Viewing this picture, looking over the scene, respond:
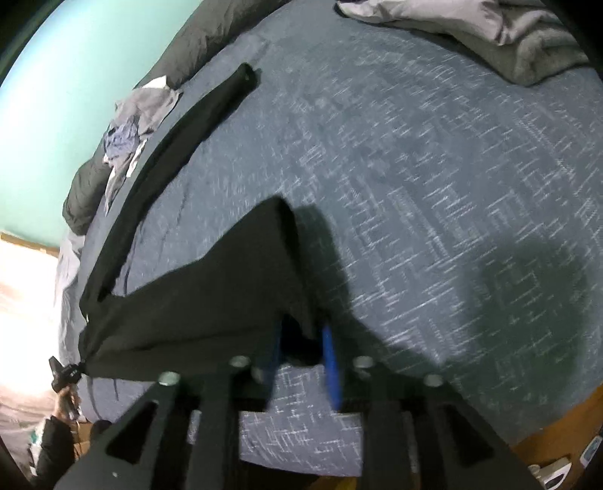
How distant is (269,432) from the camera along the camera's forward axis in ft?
0.39

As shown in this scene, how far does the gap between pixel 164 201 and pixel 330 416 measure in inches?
16.15

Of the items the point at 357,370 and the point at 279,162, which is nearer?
the point at 357,370

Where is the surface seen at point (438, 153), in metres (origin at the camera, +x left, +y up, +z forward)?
(-0.081, 0.062, 0.110)

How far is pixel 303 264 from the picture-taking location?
0.477 ft

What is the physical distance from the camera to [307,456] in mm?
100

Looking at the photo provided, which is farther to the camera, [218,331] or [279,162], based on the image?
[279,162]

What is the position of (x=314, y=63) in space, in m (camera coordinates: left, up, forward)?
(-0.017, 0.258, 0.227)

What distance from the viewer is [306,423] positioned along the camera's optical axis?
10.9 centimetres

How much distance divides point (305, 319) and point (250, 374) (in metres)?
0.05

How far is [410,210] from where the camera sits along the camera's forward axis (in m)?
0.11

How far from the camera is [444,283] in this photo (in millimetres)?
93

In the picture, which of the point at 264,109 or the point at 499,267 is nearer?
the point at 499,267

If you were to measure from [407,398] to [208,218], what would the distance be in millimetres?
248

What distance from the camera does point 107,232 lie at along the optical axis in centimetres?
59.9

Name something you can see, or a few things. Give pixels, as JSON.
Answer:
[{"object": "grey blanket", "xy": [490, 34]}]

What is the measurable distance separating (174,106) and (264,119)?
686mm

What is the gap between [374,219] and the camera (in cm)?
12.5
